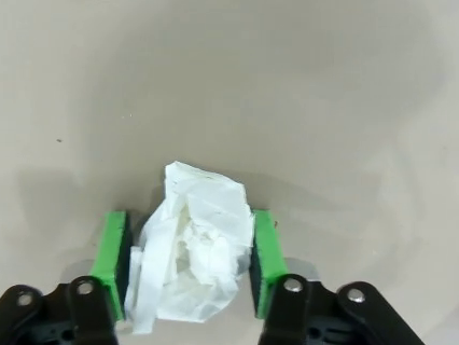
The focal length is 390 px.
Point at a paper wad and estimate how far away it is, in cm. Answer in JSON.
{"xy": [193, 252], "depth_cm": 12.4}
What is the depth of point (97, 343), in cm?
8.0
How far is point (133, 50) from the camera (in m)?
0.118
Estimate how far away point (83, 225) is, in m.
0.151
